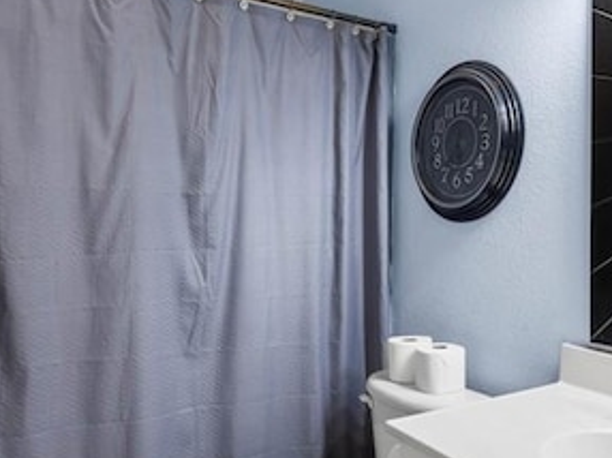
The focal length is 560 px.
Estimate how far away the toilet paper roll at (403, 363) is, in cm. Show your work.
Edge pixels: (385, 341), (433, 341)
True size: about 13.6 cm
Size in pixels = 433 - 385 = 48 px
Distance = focal length * true size / size in pixels = 560 * 13.6 / 48 = 158.7 cm
